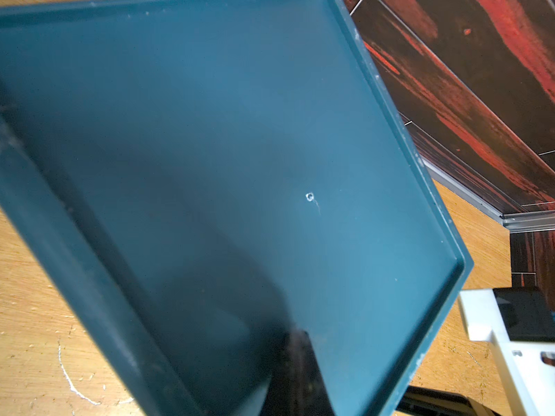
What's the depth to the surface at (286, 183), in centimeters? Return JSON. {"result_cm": 11.0}
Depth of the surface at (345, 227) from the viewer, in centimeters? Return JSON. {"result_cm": 12.2}
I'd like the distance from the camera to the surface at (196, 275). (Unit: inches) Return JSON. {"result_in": 3.3}
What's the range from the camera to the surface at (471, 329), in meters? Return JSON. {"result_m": 0.142}
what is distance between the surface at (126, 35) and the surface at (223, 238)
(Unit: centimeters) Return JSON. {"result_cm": 7.9}
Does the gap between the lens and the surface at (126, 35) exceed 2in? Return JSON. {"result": true}
